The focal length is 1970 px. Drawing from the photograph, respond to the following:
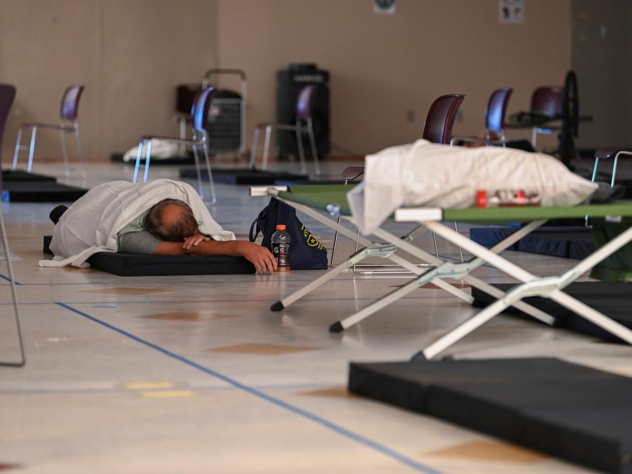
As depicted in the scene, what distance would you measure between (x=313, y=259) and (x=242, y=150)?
16.8 meters

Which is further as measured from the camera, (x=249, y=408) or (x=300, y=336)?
(x=300, y=336)

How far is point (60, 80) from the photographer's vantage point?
24040mm

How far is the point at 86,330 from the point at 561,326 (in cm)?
130

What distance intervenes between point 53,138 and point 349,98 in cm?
415

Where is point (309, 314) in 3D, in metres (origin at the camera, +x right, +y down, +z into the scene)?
(-0.02, 0.23, 5.86)

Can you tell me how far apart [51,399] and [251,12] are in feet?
69.6

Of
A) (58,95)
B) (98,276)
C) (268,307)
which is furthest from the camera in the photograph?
(58,95)

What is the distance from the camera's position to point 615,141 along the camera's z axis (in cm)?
2677

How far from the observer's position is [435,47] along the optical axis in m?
26.5

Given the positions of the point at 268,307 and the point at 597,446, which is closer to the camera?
the point at 597,446

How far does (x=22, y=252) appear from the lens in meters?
8.71

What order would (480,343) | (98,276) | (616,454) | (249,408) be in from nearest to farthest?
(616,454) → (249,408) → (480,343) → (98,276)

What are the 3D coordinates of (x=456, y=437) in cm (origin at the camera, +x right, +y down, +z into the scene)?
(25, 36, 350)

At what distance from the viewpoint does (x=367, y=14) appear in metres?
25.8

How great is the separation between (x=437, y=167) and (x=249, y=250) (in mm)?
2809

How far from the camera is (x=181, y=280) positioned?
23.5 feet

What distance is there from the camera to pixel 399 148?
15.3 ft

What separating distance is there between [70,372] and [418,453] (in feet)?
4.30

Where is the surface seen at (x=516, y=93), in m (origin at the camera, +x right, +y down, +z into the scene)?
(2.78, -1.99, 27.35)

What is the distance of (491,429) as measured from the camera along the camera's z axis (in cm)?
349

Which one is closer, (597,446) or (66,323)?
(597,446)

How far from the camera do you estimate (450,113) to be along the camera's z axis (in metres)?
8.27
